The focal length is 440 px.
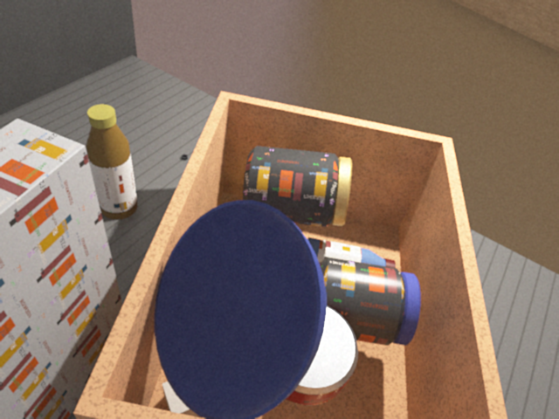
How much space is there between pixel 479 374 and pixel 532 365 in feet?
0.851

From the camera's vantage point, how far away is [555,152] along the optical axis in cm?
228.2

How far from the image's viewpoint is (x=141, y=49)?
2.414 meters

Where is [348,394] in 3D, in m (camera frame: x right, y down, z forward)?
(0.076, 0.206, 0.489)

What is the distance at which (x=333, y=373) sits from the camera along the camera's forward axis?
0.365 meters

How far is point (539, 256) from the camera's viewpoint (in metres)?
1.760

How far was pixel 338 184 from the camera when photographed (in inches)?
18.82

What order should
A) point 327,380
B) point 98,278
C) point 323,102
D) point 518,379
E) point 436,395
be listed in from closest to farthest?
1. point 327,380
2. point 98,278
3. point 436,395
4. point 518,379
5. point 323,102

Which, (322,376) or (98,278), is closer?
(322,376)

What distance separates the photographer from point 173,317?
0.388 meters

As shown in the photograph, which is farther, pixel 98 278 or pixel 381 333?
pixel 381 333

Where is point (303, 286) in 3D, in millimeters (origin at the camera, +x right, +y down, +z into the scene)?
(20, 63, 359)

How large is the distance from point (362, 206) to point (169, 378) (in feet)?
1.286

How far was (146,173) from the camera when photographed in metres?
0.683

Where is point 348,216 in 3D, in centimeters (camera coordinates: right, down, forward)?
(10.4, 1.0, 67.1)

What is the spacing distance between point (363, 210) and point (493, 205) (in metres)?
1.512

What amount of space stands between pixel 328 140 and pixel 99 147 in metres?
0.285

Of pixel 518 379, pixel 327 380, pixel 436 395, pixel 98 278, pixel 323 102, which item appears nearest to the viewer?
pixel 327 380

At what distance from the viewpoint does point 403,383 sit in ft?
1.661

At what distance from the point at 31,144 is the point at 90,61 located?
61.0 cm

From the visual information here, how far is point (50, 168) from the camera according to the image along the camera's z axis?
11.19 inches

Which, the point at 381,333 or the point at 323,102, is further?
the point at 323,102

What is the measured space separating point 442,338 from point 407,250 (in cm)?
18.5
